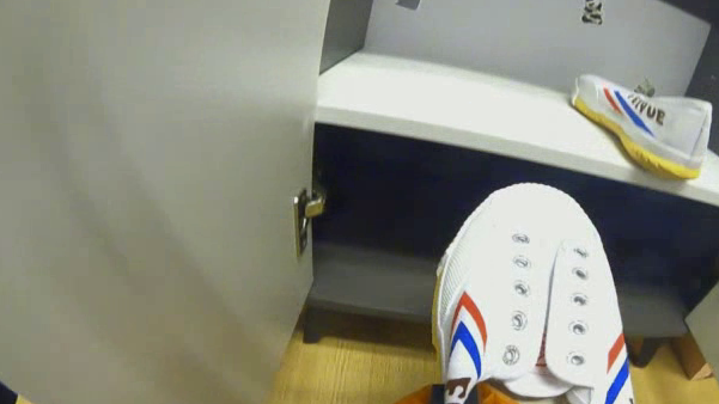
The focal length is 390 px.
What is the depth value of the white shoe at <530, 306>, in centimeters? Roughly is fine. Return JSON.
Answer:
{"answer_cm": 14}
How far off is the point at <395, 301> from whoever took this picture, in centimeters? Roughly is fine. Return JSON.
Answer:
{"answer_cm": 39}
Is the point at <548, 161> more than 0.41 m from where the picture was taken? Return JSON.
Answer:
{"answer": false}
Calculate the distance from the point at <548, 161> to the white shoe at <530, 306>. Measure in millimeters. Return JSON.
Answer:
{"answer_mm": 157}
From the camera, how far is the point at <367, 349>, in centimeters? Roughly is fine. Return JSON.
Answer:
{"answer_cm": 48}
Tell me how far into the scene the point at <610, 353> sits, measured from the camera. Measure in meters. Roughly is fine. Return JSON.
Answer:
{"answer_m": 0.11}
